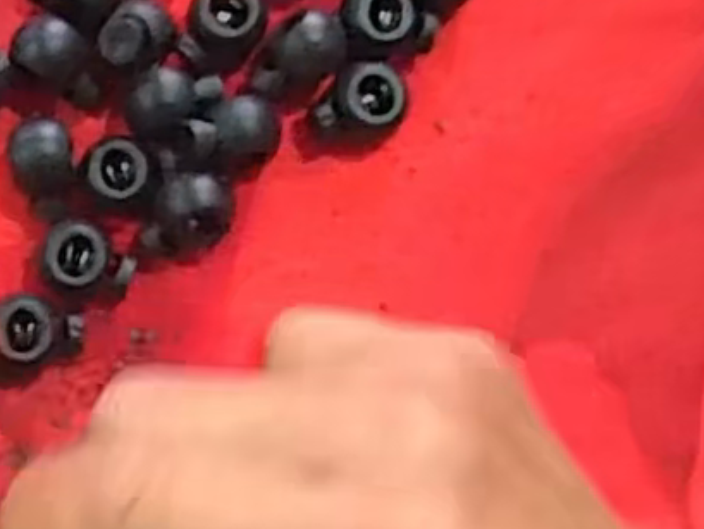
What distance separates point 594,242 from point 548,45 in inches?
1.65

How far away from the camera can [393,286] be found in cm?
23.5

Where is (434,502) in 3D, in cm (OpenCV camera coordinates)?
(1.0, 3.2, 15.6)

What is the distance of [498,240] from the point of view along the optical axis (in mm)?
241

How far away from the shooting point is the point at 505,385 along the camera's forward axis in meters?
0.198

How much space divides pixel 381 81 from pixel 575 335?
2.60 inches

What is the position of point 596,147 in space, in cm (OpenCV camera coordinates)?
(4.9, -2.4, 24.9)

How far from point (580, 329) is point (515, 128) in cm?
4.3

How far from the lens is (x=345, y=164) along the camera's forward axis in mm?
233

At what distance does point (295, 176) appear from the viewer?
0.230 metres

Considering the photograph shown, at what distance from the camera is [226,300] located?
0.740 ft

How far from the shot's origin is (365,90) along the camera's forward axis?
0.227 meters

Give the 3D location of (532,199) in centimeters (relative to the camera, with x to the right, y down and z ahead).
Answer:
(3.6, -1.3, 24.4)

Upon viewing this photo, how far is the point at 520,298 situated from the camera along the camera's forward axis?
0.242 meters

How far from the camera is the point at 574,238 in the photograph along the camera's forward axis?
0.246 m

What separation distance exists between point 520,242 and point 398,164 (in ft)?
0.097
